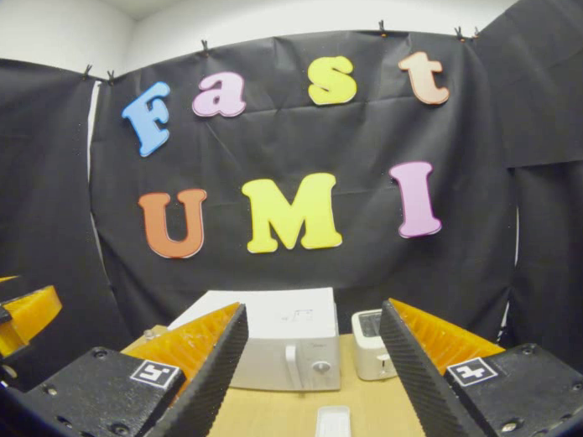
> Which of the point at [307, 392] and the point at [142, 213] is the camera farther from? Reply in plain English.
In terms of distance to the camera, between the point at [307, 392] and the point at [142, 213] the larger belongs to the point at [142, 213].
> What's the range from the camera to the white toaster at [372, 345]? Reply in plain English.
Looking through the camera, the white toaster at [372, 345] is about 577 mm away.
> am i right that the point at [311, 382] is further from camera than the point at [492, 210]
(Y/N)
N.
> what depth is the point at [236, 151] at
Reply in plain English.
In camera coordinates, the point at [236, 151] has a depth of 999 mm.
